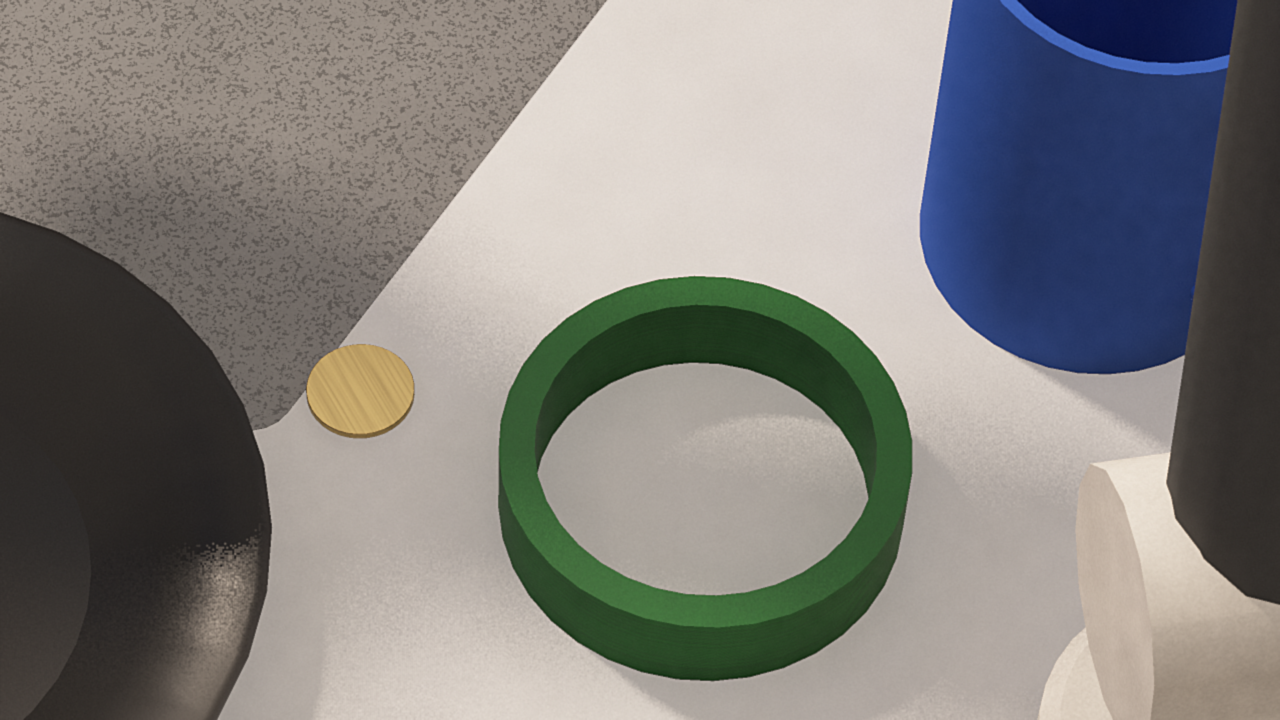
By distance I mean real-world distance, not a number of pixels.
- What distance is there between the spot at x=1060, y=14 and the spot at x=1223, y=13?
- 1.6 in
- What distance is there between the spot at x=528, y=541 and the coin at x=360, y=391?
- 2.7 in
- What distance is there between the spot at x=1183, y=234 and the spot at x=16, y=589?
- 10.6 in
- What distance is there between the spot at x=58, y=266 and the spot at x=1205, y=333?
- 11.9 in
- Checking: how far is the coin at x=360, y=391 from my camera right now?
- 35.8 in
- What's the distance to the spot at x=1205, y=333 from the camera position?
- 28.3 in
- The spot at x=58, y=266 — depth?
- 35.8 in
- please estimate depth for the spot at x=1060, y=14
- 36.7 in
